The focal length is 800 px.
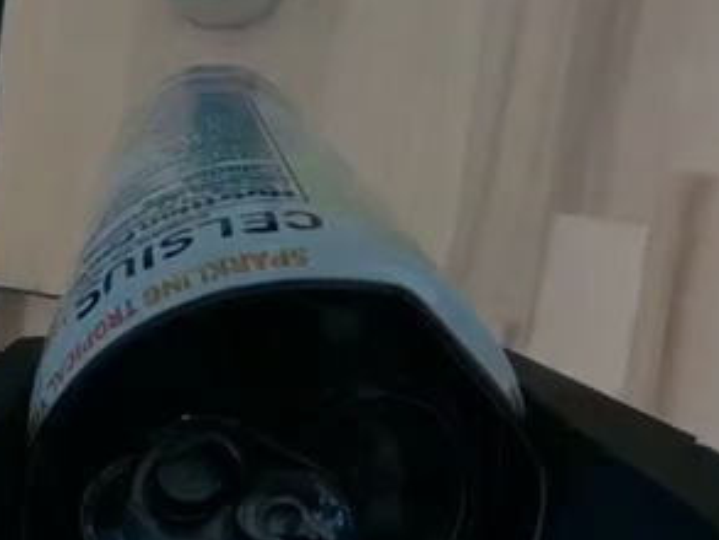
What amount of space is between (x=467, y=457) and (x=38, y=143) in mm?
271

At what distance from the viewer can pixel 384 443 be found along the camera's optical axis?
85 millimetres

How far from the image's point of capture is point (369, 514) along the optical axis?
8.6cm

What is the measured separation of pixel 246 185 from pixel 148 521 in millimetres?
44

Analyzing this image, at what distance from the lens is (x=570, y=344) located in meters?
0.378

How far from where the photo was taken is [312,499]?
0.084 metres

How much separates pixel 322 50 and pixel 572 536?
25.6 cm

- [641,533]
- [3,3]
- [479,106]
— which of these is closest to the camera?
[641,533]

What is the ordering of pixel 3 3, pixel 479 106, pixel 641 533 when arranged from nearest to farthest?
pixel 641 533 < pixel 3 3 < pixel 479 106

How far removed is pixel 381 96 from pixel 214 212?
23.2 centimetres

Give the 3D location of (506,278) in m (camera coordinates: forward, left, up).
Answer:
(0.374, -0.063, -0.004)

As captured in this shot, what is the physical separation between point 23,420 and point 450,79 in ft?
0.872

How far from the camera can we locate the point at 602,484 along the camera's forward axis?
8.2 centimetres

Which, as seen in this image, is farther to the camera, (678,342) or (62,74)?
(678,342)

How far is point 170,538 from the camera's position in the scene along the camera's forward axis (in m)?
0.082

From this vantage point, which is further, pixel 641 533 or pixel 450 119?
pixel 450 119

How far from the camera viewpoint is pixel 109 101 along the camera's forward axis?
0.308 metres

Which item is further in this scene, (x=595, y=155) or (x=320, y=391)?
(x=595, y=155)

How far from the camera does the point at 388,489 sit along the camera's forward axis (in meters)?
0.086

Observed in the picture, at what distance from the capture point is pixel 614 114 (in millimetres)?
371

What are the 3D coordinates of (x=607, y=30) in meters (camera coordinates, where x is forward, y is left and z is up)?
(0.368, -0.105, 0.104)

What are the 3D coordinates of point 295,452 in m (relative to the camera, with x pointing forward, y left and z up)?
(0.084, 0.007, -0.019)
